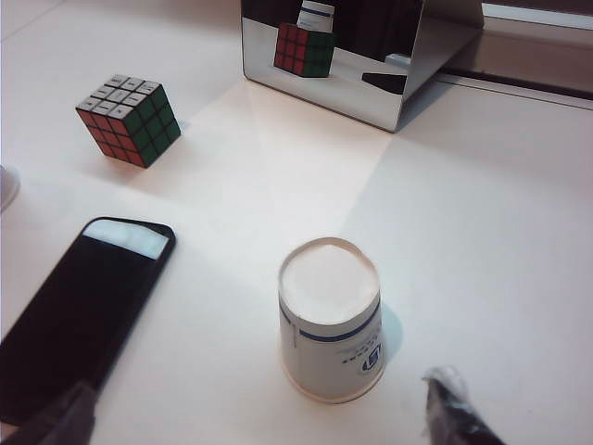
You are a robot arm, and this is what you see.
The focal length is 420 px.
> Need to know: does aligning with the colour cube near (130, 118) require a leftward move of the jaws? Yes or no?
Yes
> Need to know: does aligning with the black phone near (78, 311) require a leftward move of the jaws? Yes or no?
Yes
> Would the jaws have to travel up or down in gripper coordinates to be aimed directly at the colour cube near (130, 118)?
Down
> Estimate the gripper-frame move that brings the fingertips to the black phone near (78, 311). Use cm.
15 centimeters left / 13 centimeters down / 16 centimeters forward
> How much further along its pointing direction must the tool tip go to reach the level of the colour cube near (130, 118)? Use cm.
30 centimeters
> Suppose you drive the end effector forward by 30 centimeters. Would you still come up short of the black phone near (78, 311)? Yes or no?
No
